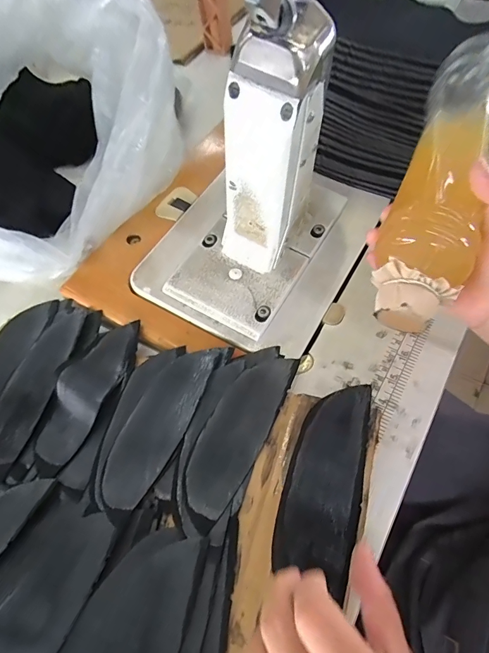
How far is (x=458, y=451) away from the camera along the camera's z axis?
0.39 metres

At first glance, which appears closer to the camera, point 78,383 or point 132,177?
point 78,383

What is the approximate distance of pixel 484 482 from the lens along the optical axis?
1.225 ft

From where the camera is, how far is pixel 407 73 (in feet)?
1.15

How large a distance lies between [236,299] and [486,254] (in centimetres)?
19.8

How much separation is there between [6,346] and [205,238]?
0.679ft

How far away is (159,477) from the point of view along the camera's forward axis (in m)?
0.28

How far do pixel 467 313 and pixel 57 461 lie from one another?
33.1 centimetres

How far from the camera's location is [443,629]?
303mm

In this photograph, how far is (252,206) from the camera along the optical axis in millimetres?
325

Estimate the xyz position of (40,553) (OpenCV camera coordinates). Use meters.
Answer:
(-0.138, 0.157, 0.262)

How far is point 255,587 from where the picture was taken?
0.24 meters

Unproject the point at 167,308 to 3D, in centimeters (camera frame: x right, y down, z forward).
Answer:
(-6.8, -1.4, 36.2)

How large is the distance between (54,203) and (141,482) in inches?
14.05

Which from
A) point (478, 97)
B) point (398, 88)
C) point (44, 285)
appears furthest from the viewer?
point (44, 285)

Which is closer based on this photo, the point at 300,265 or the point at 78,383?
the point at 78,383

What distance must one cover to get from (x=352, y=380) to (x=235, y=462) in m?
0.12

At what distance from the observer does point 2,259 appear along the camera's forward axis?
36.3 cm

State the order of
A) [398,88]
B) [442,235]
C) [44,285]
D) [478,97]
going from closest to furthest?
[442,235] → [478,97] → [398,88] → [44,285]

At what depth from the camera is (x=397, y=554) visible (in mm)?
377

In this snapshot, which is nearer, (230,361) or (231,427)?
(231,427)

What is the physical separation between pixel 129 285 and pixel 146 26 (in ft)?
0.78

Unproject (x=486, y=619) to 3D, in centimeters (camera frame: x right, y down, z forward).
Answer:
(19.7, 23.9, 28.1)
